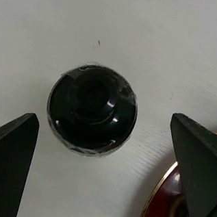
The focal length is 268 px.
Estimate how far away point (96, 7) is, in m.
0.308
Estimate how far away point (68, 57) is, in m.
0.288
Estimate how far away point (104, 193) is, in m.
0.259
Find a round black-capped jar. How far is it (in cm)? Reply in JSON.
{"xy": [93, 109], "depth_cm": 13.3}
